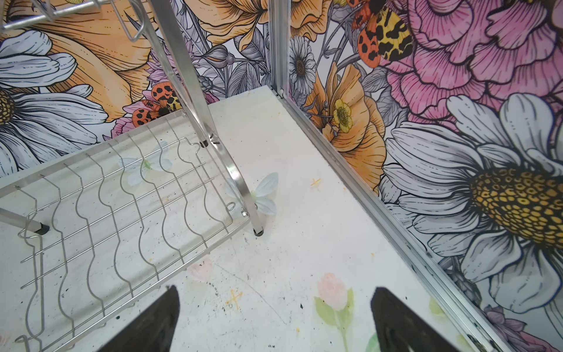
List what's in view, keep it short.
Wire rack, floral panels, pale printed surface, metal edging, dark gripper tips.

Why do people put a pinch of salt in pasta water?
It seasons the pasta as it cooks.

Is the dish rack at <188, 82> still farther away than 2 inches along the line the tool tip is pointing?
Yes.

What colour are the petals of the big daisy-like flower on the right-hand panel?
They're white with dark line shading.

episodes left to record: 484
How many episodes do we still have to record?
There are 484 episodes left to record.

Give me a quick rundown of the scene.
A metal wire rack stands on a pale surface with faded floral prints. Two panels with a bold flower pattern meet in a corner behind it. Two dark, blurry gripper tips show at the bottom edge.

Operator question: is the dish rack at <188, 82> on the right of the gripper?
No.

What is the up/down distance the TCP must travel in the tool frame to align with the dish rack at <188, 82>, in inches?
Roughly 3 inches up.

